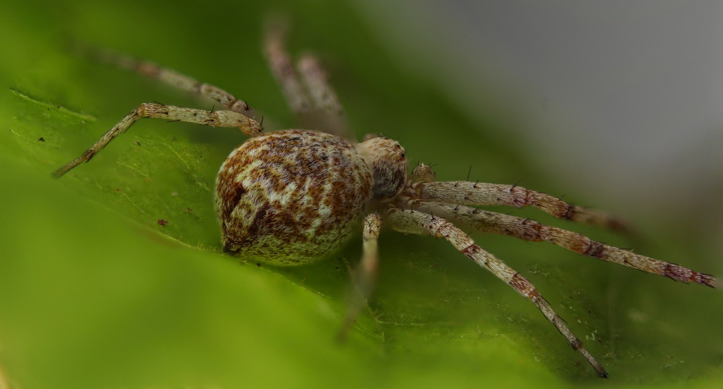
**Question:** Whats the length of the spider
(in inches)
**Answer:** 0.6 inches.

**Question:** depth from camera for the spider
(in inches)
**Answer:** 0.6 inches.

